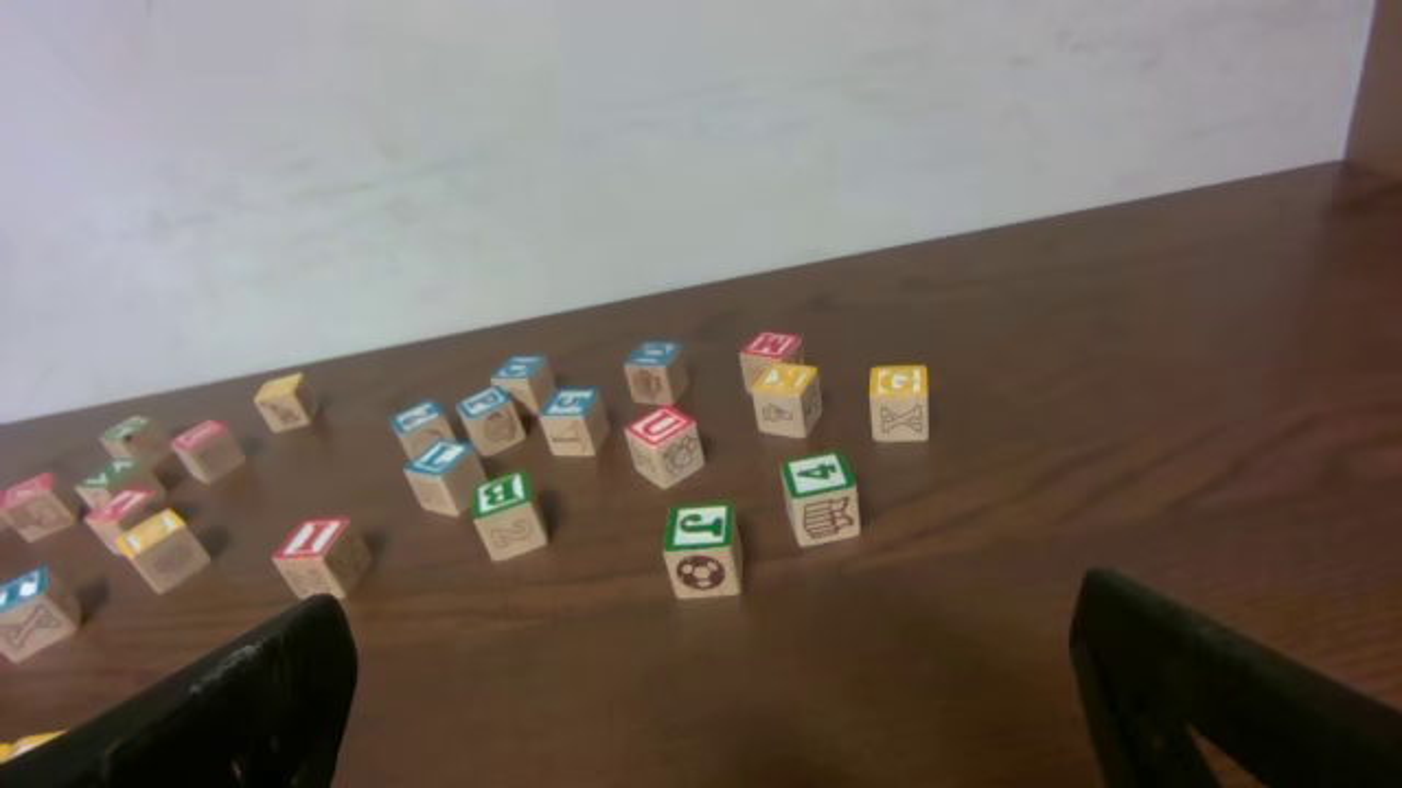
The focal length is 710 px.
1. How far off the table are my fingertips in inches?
6.6
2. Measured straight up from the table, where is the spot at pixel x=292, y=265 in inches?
3.5
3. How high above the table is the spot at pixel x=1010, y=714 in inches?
0.0
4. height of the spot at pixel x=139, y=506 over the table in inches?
1.1
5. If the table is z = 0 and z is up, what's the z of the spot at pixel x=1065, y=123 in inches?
2.9
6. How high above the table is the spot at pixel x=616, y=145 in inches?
5.1
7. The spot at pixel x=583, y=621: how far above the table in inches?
0.0
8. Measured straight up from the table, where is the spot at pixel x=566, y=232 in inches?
2.7
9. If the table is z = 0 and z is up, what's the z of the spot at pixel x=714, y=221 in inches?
2.0
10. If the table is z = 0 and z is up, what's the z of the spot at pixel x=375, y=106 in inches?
7.6
